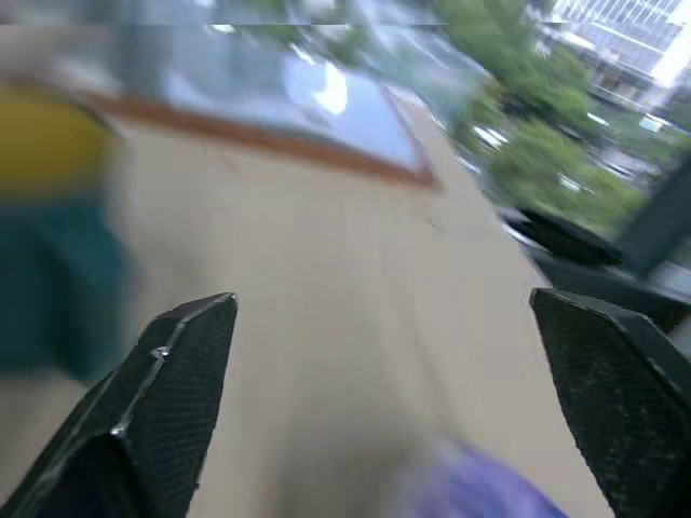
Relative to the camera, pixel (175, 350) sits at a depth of 0.070 m.
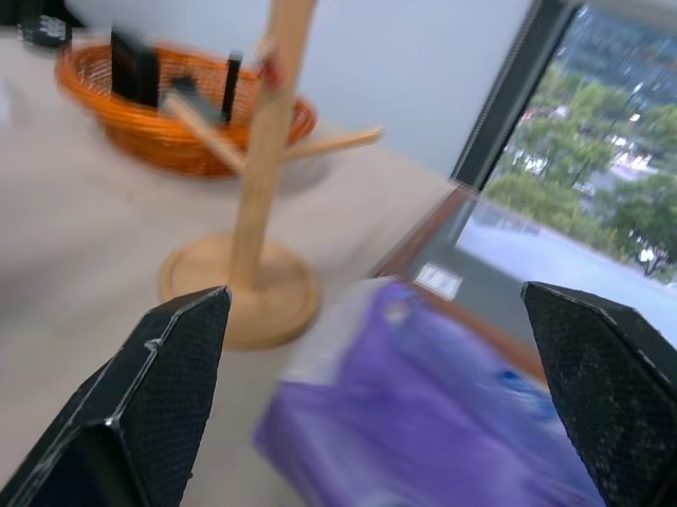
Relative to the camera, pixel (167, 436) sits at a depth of 0.069 m.
